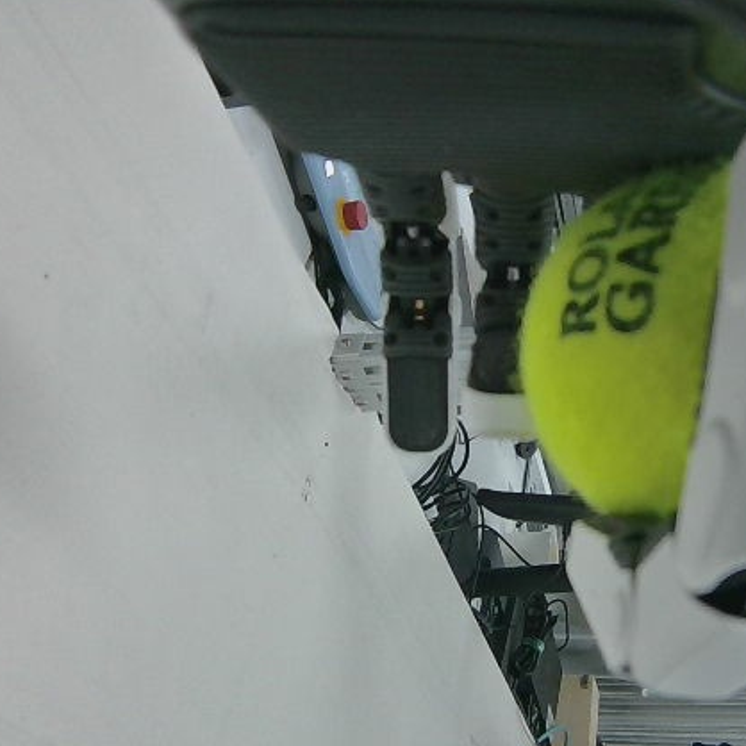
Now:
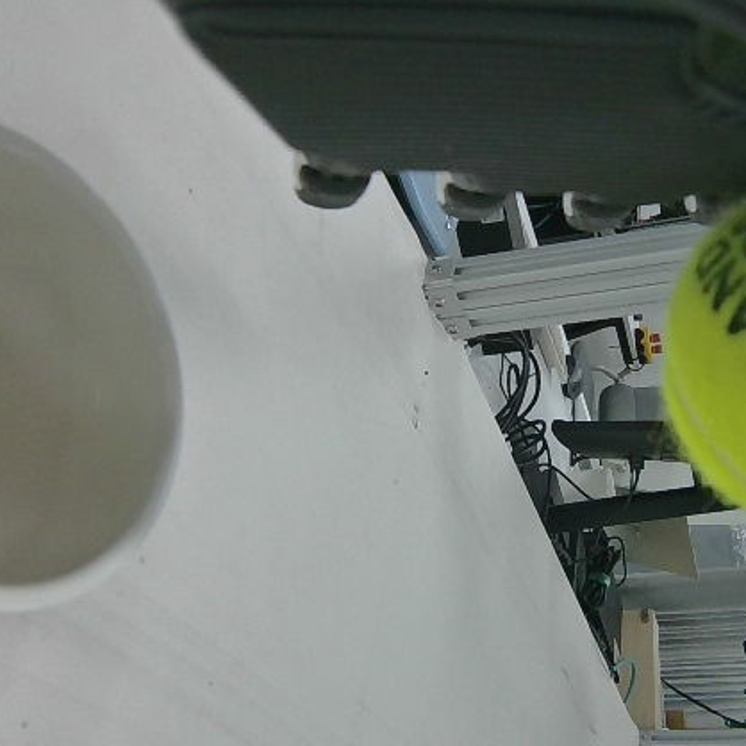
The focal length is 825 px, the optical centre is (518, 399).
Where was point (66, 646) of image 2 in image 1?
out of view
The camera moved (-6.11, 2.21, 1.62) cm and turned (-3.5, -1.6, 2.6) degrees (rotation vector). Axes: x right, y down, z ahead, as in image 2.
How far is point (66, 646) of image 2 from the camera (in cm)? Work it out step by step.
Same point in image 1: out of view, so can't triangulate
Depth by eye: about 27.9 cm
